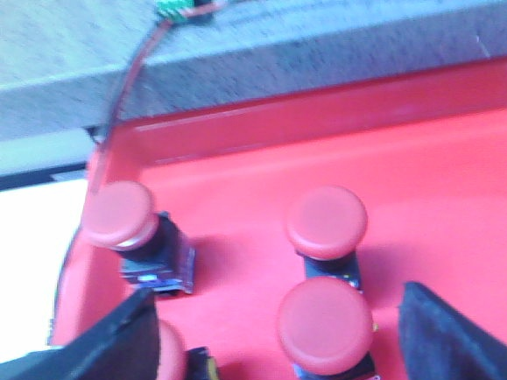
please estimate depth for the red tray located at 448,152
Approximately 30.0cm.

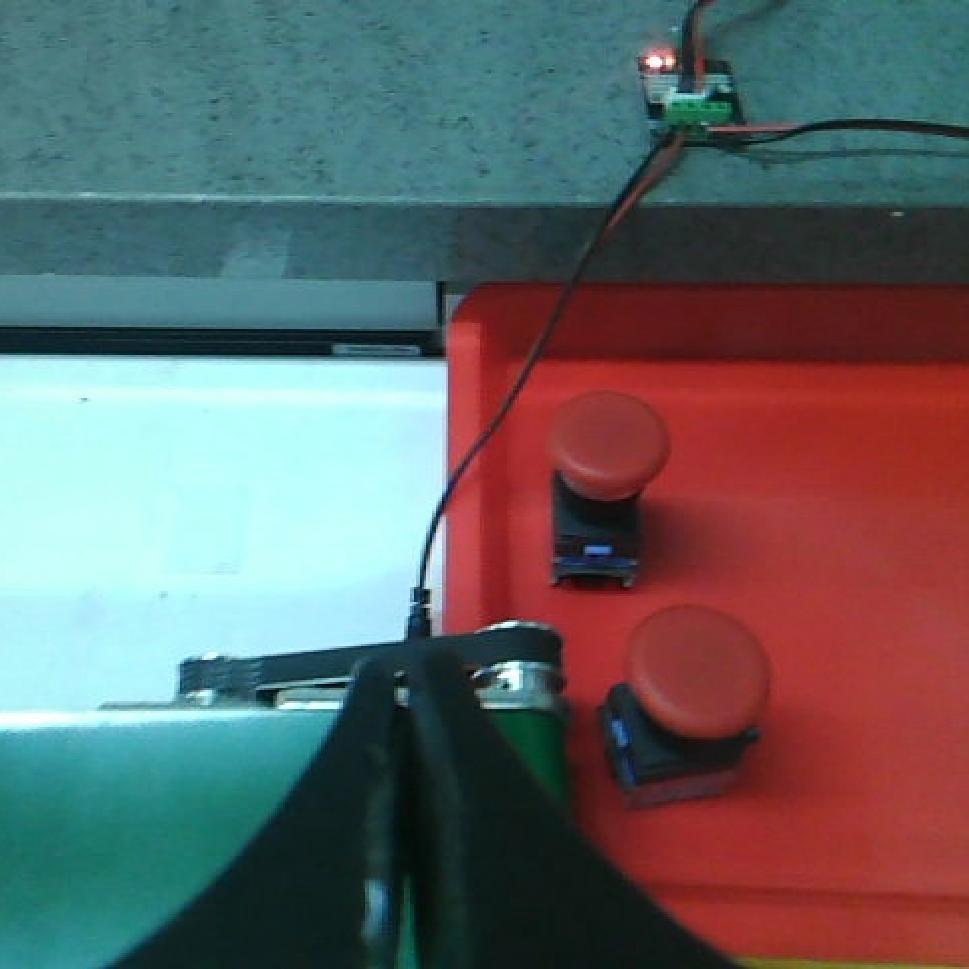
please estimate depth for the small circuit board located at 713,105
Approximately 34.8cm.

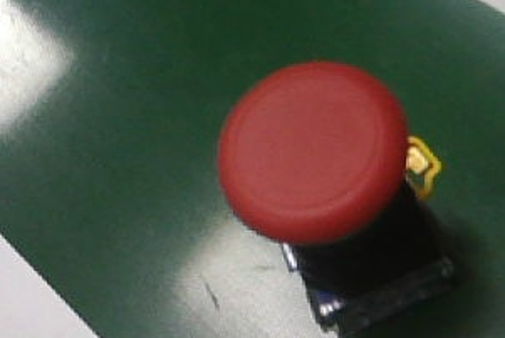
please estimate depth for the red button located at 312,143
Approximately 15.5cm.

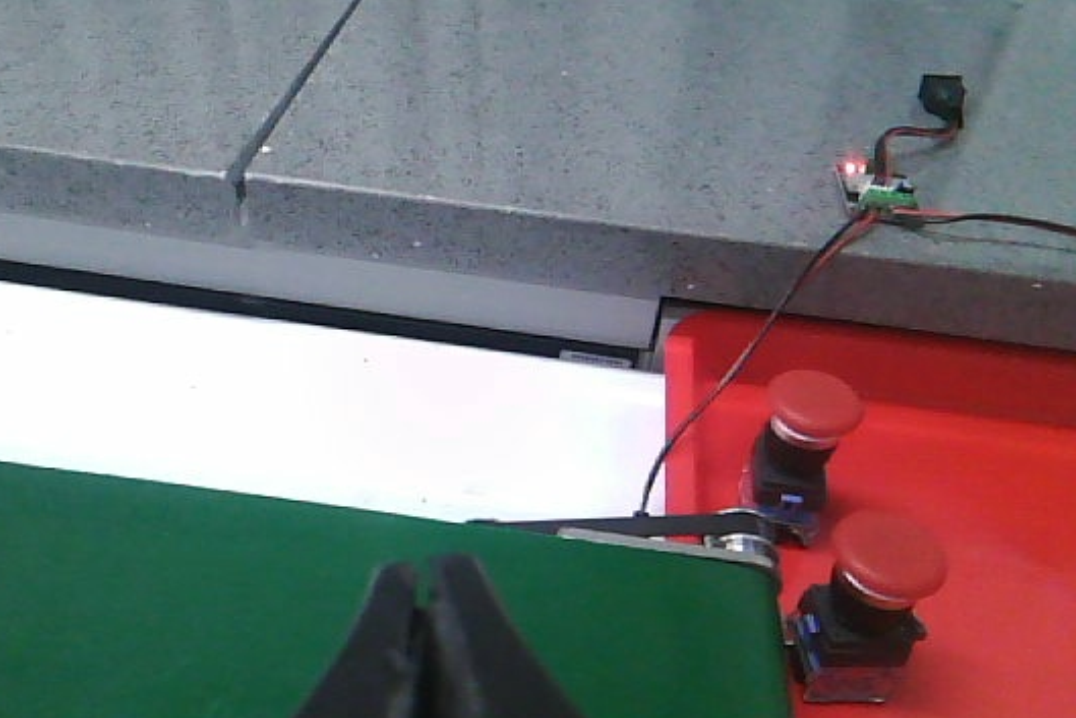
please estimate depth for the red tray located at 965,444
Approximately 50.2cm.

